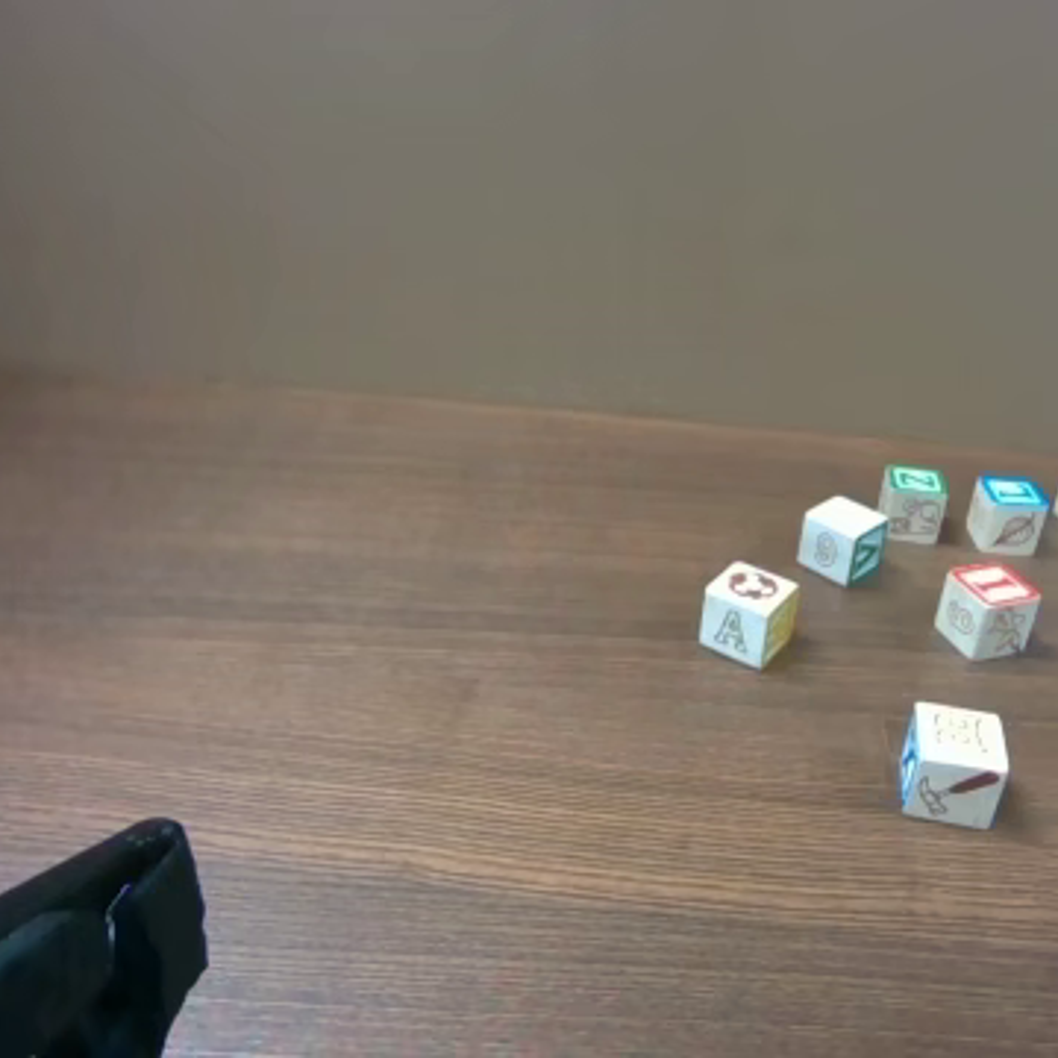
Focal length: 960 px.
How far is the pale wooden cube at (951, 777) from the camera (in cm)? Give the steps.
Physical span ≈ 4.0 cm
Endpoints: (944, 822), (964, 709)
Span in the image = √((964 − 944)² + (822 − 709)²) = 115 px
Distance = focal length × physical span ÷ span in the image = 960 × 4.0 ÷ 115 = 33.4 cm
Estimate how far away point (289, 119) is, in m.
0.55
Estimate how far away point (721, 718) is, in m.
0.38
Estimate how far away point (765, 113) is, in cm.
54.6
